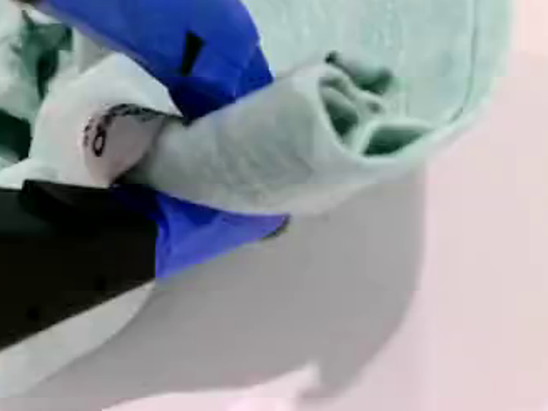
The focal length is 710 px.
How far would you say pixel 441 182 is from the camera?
0.151 m

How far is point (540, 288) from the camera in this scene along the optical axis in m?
0.133

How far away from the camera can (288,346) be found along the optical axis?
0.160 m

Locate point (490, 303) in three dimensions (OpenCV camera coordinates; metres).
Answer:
(0.043, 0.021, 0.137)

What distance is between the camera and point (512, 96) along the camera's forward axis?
0.484 ft

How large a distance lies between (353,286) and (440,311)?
2.1 centimetres

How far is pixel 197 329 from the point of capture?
0.577 ft

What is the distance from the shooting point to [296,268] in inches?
6.48

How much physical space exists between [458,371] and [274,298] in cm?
4.8

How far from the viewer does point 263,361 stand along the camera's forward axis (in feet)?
0.534

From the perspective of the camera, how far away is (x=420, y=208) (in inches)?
5.98

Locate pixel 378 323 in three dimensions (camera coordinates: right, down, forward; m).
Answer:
(0.022, 0.028, 0.149)

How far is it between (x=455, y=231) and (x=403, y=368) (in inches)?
1.29

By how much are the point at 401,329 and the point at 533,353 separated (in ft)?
0.089

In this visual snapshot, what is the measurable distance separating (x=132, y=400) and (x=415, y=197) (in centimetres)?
9.0

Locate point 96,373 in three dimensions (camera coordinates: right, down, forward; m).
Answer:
(-0.045, 0.048, 0.190)

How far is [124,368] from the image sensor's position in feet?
0.609
